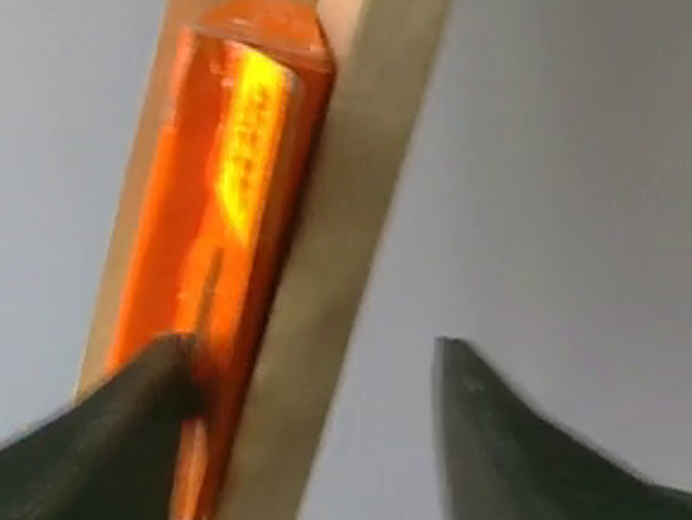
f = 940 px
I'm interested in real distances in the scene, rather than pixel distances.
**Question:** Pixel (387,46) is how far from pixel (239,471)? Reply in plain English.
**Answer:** I'd say 77 millimetres.

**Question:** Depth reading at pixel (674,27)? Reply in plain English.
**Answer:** It's roughly 431 millimetres from the lens.

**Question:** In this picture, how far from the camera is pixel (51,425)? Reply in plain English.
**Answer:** Maybe 106 millimetres.

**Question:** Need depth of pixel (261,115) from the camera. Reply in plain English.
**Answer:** Its depth is about 144 millimetres.

